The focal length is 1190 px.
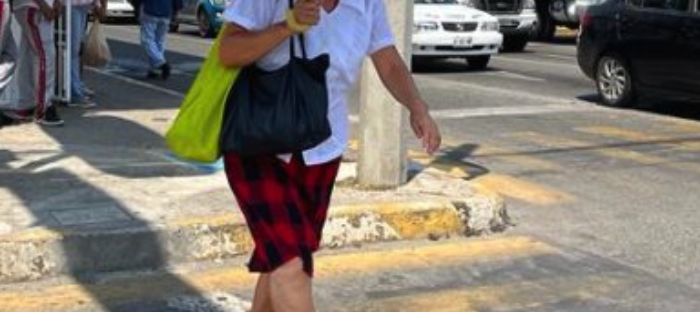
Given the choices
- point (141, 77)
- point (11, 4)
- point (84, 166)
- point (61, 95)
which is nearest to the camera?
point (84, 166)

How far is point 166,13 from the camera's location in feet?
48.6

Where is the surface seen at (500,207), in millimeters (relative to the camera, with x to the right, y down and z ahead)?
(863, 292, 6809)

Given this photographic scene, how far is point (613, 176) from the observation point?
841 centimetres

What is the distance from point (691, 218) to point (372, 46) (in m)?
3.79

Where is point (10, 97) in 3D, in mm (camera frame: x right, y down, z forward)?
(-2609, -453, 9263)

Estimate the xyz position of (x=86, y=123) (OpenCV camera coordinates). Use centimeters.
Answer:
(-209, -26, 955)

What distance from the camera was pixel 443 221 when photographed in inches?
257

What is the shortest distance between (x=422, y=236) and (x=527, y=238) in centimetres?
60

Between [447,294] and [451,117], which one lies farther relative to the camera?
[451,117]

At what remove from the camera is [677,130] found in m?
10.7

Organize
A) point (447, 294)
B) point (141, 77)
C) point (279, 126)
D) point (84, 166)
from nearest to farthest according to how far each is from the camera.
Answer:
point (279, 126) < point (447, 294) < point (84, 166) < point (141, 77)

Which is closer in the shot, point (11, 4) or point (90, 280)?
point (90, 280)

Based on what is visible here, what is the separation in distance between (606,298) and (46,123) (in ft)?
17.2

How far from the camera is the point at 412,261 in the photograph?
600 centimetres

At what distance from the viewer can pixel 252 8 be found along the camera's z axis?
3622 mm

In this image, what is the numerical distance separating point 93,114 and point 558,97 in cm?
568

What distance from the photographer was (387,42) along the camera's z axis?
398cm

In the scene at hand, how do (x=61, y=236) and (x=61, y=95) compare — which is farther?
(x=61, y=95)

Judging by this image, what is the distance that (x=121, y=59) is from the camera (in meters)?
17.7

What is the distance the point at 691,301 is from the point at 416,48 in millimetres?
11628

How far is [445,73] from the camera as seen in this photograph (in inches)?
656

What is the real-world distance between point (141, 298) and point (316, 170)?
1.88 m
